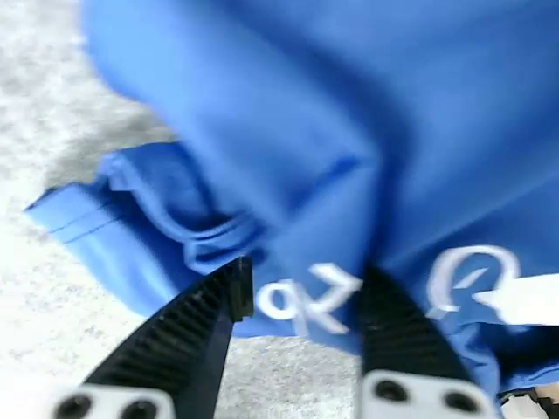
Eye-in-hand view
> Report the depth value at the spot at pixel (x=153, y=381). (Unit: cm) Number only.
8.1
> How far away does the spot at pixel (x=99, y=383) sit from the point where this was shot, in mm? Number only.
79
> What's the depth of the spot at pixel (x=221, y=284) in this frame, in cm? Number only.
11.7
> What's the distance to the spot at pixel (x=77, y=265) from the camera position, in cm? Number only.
18.3
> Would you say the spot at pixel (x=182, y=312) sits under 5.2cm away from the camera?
no
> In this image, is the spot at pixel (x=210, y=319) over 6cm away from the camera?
yes
